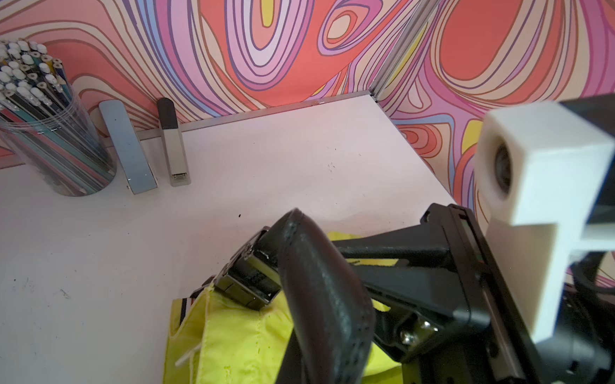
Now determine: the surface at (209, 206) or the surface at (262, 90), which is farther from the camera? That's the surface at (262, 90).
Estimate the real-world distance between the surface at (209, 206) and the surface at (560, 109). About 45.3 centimetres, straight-line.
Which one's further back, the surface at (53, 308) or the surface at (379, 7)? It would be the surface at (379, 7).
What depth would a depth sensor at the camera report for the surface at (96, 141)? About 34.6 centimetres from the camera.
